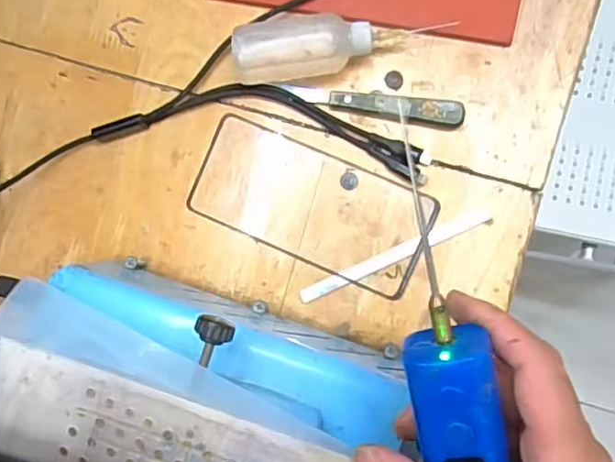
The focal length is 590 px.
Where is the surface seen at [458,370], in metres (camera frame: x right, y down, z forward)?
(0.059, 0.054, 0.230)

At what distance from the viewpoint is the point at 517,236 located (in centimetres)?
37.7

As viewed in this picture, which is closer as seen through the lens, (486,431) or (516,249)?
(486,431)

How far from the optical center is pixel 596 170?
64.7 centimetres

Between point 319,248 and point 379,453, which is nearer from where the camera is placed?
point 379,453

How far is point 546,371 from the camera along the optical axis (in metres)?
0.23

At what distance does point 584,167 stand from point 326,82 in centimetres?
38.9

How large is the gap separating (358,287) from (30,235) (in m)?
0.23

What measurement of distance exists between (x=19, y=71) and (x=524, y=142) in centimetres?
33.9

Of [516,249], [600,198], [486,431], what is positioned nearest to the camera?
[486,431]

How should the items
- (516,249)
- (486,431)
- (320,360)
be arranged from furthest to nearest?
(516,249) > (320,360) > (486,431)

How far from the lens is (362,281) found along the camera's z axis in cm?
38.7

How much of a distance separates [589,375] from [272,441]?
3.185 ft

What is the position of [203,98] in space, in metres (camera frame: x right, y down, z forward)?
(-0.070, -0.088, 0.394)

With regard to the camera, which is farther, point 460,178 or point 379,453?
point 460,178

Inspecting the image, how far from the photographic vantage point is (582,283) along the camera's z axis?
3.305ft

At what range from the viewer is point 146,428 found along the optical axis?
0.26 metres

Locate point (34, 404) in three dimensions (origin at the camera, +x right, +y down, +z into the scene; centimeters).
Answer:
(-12.5, 7.9, 26.7)

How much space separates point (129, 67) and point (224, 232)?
12.9 centimetres

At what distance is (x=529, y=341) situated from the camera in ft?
0.77

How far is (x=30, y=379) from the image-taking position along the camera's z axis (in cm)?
26.8

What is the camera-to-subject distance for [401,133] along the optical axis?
0.38m

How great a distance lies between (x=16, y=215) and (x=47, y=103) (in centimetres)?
8.1
